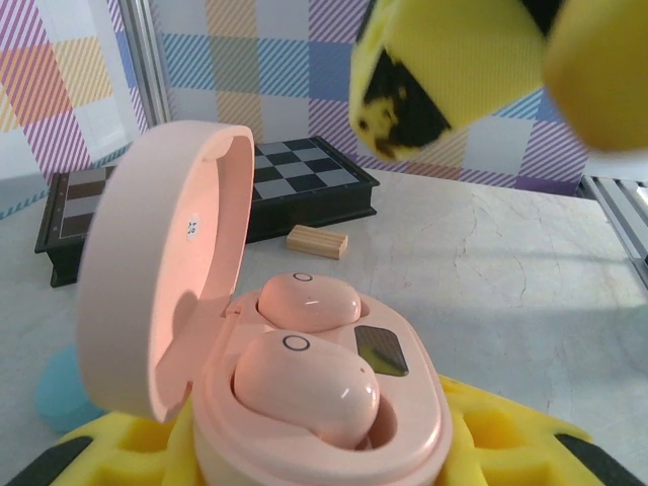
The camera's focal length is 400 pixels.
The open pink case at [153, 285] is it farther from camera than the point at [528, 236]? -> No
